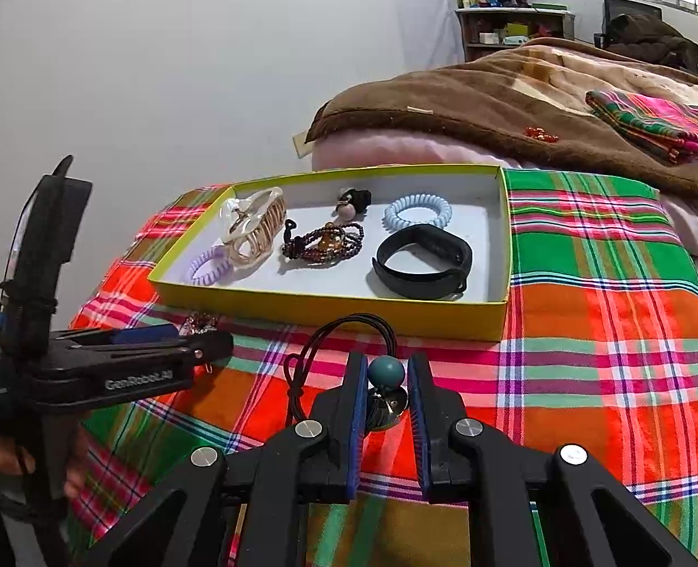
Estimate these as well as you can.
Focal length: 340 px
Input: what depth is the point at column 149, row 468 at
Output: Around 6.6in.
Input: the depth at the brown blanket at column 497, row 88? If it isn't there, say "NOT_FOUND".
Output: Around 19.6in.
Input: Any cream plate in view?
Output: Nope.
Input: Tell me the distance from the camera to the clip at column 199, row 320. If it isn't there, say "NOT_FOUND".
Output: Around 9.6in.
